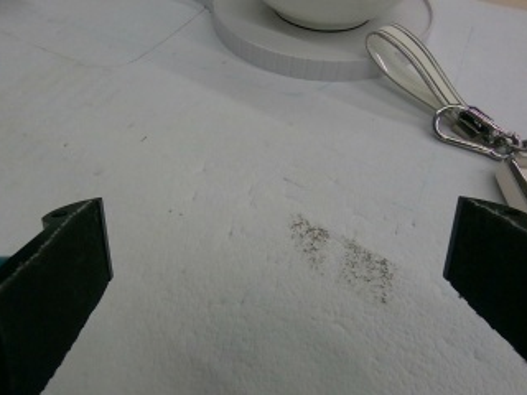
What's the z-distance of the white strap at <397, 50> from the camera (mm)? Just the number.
226
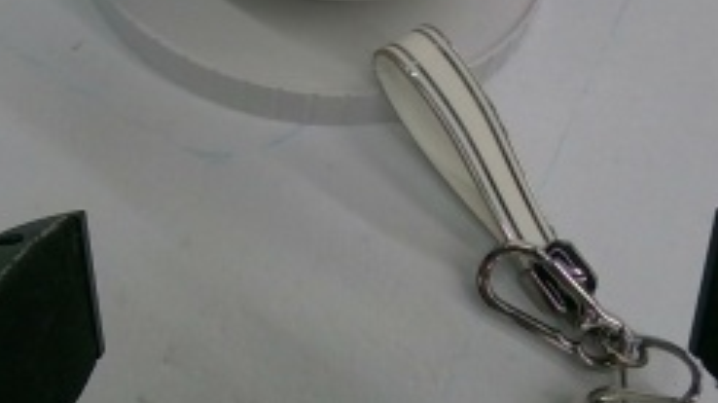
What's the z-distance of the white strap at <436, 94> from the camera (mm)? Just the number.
168
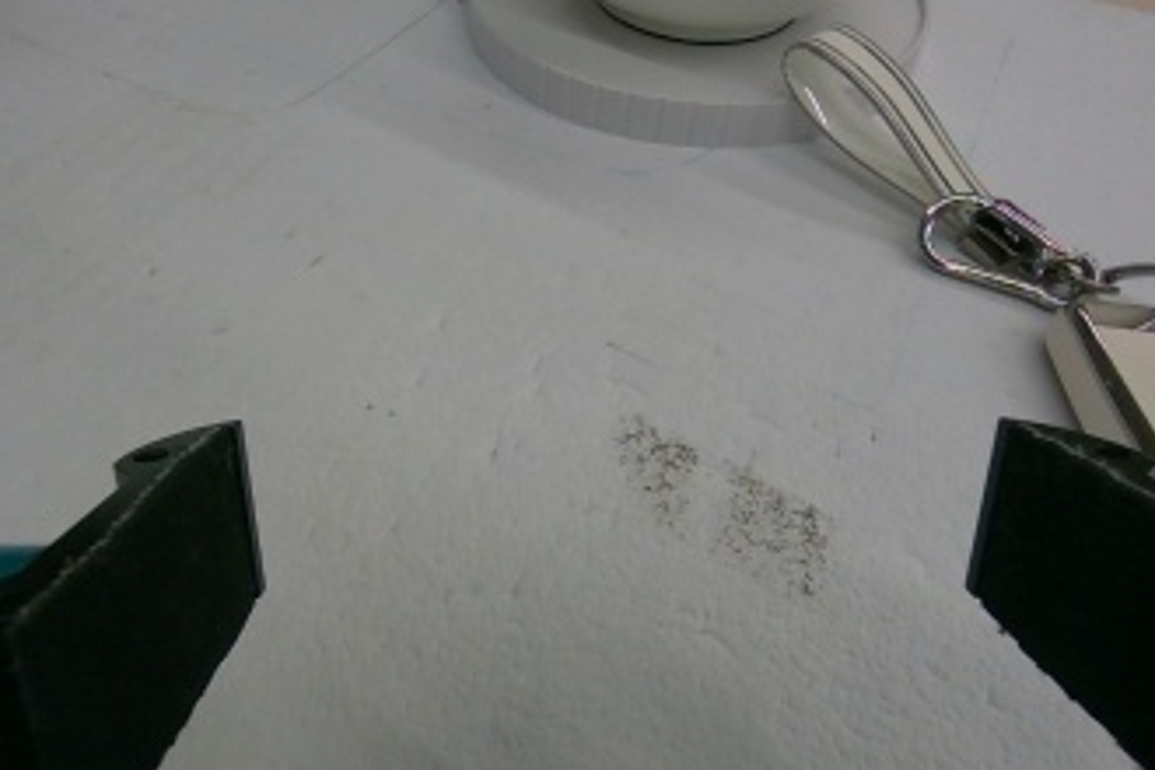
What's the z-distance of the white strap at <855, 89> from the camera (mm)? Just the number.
229
